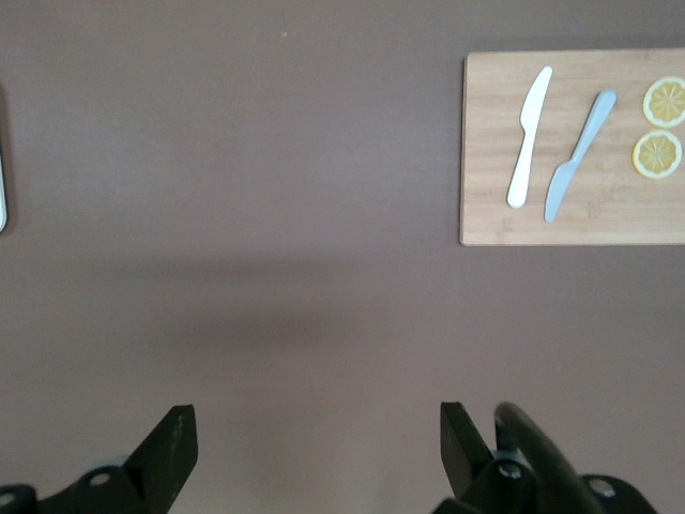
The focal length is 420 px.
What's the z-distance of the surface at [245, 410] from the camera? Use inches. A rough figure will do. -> 23 inches.
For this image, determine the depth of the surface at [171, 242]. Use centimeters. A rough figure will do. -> 56 centimeters.
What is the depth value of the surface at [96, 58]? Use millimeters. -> 535 millimeters.
